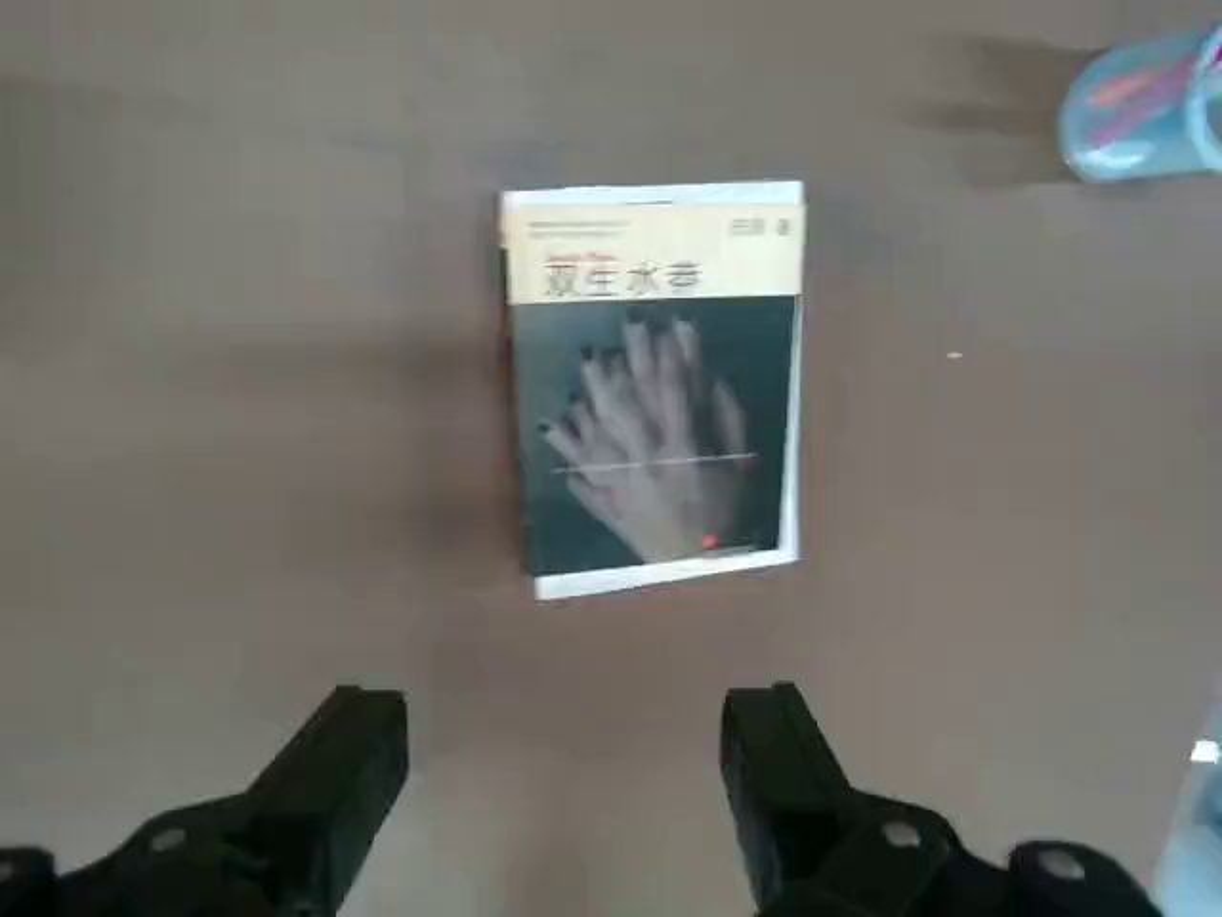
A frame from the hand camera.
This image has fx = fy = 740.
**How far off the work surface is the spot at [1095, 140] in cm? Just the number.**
2.0

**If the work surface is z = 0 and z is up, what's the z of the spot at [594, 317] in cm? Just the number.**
4.7

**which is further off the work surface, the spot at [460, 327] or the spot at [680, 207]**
spot at [680, 207]

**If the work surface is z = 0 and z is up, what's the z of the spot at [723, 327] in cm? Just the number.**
5.0

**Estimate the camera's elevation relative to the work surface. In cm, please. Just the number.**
45.5

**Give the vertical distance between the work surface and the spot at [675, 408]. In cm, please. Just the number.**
5.0

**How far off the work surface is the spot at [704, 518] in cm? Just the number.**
5.1

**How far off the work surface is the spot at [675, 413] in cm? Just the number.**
5.0

